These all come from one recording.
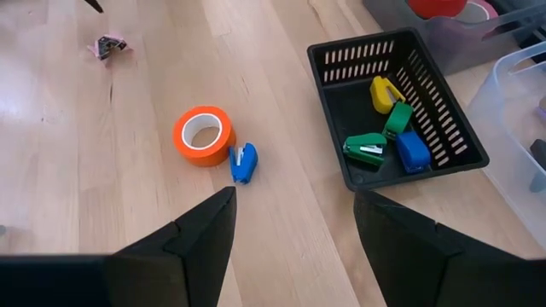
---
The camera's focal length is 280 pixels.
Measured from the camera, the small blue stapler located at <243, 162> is 10.7 in away.
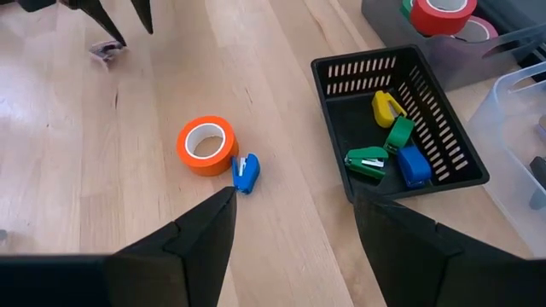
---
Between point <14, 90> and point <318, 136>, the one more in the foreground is point <318, 136>.
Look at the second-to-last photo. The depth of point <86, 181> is 11.7 in.
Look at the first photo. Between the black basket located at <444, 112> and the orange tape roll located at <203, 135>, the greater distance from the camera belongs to the orange tape roll.
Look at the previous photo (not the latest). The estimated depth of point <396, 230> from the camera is 3.0 in.
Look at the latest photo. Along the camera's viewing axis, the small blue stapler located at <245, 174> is 10.7 in out.
